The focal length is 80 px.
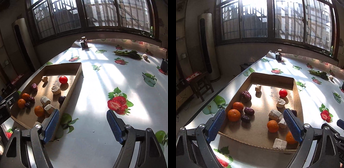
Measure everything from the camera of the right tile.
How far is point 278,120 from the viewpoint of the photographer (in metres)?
0.206

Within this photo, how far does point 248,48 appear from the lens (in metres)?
1.431

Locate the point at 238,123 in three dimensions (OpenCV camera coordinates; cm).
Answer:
(-5.7, 10.9, 19.7)

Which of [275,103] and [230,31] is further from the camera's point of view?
[230,31]

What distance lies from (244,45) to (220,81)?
3.307 feet

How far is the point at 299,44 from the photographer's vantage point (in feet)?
3.829

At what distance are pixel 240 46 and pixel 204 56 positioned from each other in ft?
2.739

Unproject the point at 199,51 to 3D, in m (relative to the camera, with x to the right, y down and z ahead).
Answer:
(-1.302, -0.731, 1.266)

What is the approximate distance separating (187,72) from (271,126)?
1.917 meters

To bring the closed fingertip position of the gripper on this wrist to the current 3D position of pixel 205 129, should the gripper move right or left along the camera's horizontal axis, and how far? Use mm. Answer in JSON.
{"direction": "left", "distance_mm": 45}

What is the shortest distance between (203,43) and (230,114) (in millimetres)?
1777

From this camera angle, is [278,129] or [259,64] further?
[259,64]

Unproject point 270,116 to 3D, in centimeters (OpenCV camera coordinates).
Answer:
(3.1, 8.8, 20.2)

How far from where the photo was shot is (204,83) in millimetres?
1369

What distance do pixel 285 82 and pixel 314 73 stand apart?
303 mm

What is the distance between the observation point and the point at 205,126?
0.059 metres

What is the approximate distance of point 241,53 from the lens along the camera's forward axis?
1531 mm

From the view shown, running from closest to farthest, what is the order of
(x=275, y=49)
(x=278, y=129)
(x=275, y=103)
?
(x=278, y=129), (x=275, y=103), (x=275, y=49)

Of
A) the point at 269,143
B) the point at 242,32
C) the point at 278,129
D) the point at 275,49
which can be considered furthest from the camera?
the point at 242,32

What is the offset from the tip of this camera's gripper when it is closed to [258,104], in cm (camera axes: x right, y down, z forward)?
(0.5, 2.8, 12.8)

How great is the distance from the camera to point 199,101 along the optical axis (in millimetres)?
1170

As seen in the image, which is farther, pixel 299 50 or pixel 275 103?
pixel 299 50

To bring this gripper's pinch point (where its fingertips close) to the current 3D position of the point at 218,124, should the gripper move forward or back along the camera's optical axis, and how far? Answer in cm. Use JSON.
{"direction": "back", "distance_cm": 5.1}

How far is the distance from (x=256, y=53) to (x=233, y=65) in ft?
2.185

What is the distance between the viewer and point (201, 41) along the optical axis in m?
1.161

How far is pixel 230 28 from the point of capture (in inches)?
58.92

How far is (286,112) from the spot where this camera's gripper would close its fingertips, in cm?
5.4
